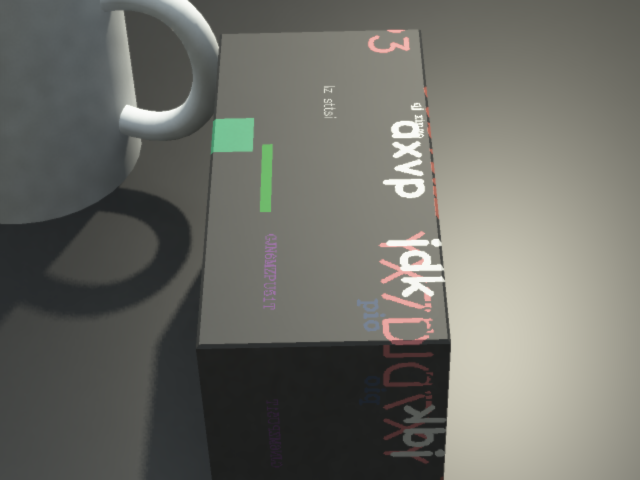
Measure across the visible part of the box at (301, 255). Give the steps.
Real span ≈ 6.1 cm
Edges: (203, 255), (442, 255)
Apparent span = 442 − 203 = 239 px
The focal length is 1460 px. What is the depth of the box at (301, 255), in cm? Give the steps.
Distance from the camera = focal length × real span ÷ apparent span = 1460 × 6.1 ÷ 239 = 37.3 cm
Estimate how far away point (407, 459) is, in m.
0.378
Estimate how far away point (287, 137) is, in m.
0.405
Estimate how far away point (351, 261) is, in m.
0.368
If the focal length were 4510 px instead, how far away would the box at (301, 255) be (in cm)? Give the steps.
Distance from the camera = focal length × real span ÷ apparent span = 4510 × 6.1 ÷ 239 = 115.1 cm
